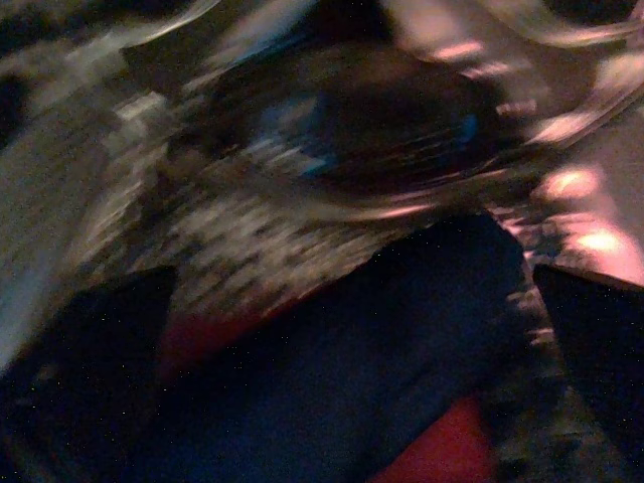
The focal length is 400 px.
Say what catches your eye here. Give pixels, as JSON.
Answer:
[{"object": "navy garment", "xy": [332, 373]}, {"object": "red garment", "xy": [443, 447]}]

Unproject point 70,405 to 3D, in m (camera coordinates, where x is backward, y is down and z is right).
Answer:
(-0.058, 0.025, -0.037)

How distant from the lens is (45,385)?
0.05 m

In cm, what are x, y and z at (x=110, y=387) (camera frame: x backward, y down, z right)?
(-6.8, 2.6, -3.7)

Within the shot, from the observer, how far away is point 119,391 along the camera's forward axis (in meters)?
0.07

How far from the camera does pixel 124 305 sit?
74 millimetres

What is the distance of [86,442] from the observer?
2.42 inches

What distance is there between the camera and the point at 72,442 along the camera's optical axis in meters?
0.06

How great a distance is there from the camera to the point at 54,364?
56 mm

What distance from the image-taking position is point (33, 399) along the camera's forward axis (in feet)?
0.17

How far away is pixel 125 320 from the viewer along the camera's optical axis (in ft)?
0.24
